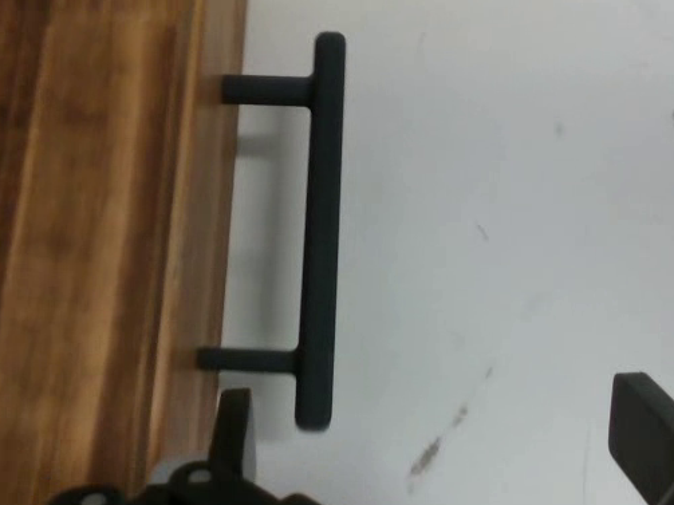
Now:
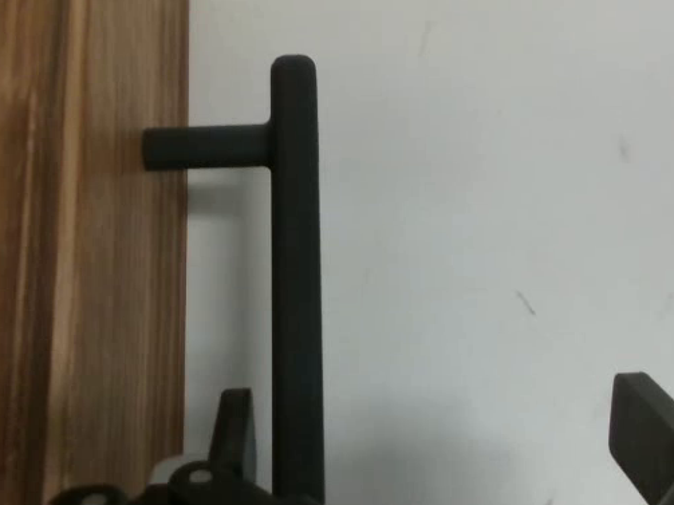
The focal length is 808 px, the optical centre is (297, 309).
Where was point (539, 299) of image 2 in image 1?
[491, 231]
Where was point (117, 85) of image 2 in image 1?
[215, 35]
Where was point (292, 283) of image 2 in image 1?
[323, 180]
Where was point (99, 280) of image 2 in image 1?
[201, 154]
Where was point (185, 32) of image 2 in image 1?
[244, 24]
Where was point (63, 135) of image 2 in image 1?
[192, 52]
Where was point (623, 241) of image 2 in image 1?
[553, 195]
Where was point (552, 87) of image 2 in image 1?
[510, 85]
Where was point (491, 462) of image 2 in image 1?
[449, 342]
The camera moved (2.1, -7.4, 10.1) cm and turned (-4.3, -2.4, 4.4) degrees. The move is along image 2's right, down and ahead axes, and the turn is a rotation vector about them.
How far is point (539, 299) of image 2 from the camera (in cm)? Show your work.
Same point in image 1: (491, 231)
Lens distortion: small
With the camera's turn undone = (491, 231) rotated by (4.3, 2.4, -4.4) degrees = (520, 152)
Disparity in y = 152 - 299 = -147 px
Pixels from centre = 152 - 309 = -157 px
Depth = (focal length × move down - pixels from centre × move ahead) / disparity = (808 × (-7.4) - (-157) × 10.1) / (-147) = (-5979.2 - (-1585.7)) / (-147) = -4393.5 / (-147) = 29.9 cm
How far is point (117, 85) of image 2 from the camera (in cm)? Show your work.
Same point in image 1: (215, 35)
Lens distortion: small
With the camera's turn undone = (215, 35) rotated by (4.3, 2.4, -4.4) degrees = (224, -27)
Disparity in y = -27 - 85 = -112 px
Pixels from centre = -27 - 309 = -336 px
Depth = (focal length × move down - pixels from centre × move ahead) / disparity = (808 × (-7.4) - (-336) × 10.1) / (-112) = (-5979.2 - (-3393.6)) / (-112) = -2585.6 / (-112) = 23.1 cm
